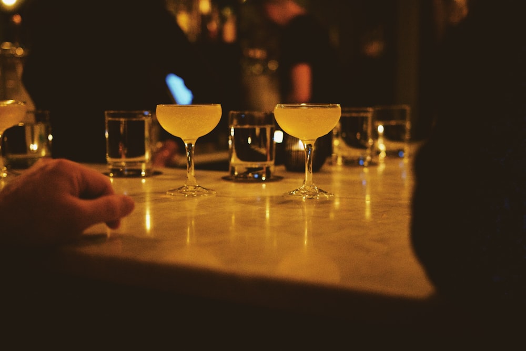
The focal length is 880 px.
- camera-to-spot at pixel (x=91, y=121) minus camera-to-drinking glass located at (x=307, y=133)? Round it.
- Roughly 0.4 m.
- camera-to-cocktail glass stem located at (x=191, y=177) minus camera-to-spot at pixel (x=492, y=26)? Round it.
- Roughly 0.5 m.
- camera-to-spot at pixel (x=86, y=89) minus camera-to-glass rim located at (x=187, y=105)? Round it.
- Roughly 0.4 m.
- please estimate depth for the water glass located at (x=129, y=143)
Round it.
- Roughly 1.4 m.
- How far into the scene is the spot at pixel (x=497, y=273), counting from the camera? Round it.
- Roughly 0.8 m.
